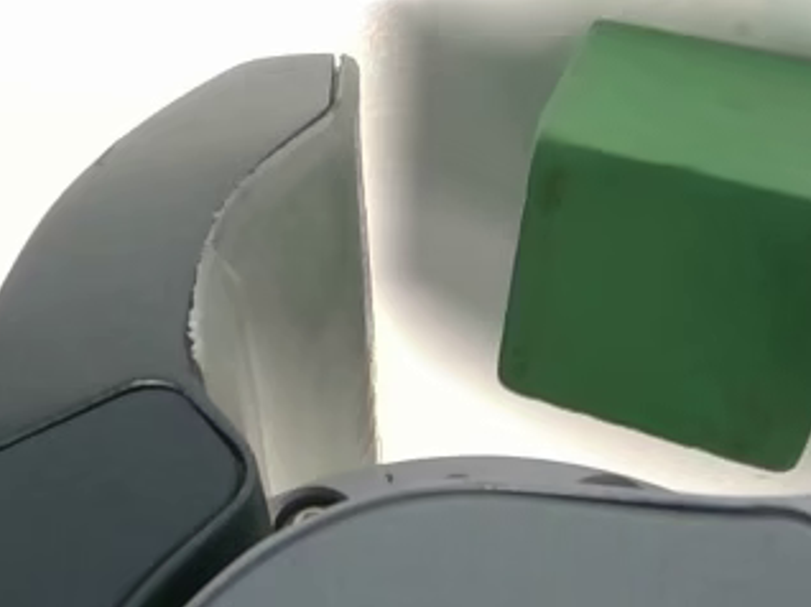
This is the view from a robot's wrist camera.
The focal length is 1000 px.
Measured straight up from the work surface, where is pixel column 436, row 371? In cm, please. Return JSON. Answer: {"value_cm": 0.0}
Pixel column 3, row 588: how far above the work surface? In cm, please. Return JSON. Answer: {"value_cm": 10.9}
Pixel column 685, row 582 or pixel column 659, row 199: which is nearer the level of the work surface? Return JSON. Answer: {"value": "pixel column 659, row 199"}
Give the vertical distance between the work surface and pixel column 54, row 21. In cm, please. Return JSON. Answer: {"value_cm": 0.0}
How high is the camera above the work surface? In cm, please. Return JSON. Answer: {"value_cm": 13.9}
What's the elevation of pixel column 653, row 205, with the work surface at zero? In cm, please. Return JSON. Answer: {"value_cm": 3.4}
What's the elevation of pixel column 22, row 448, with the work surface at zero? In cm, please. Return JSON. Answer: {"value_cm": 10.0}
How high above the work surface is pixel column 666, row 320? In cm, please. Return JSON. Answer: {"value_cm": 3.4}
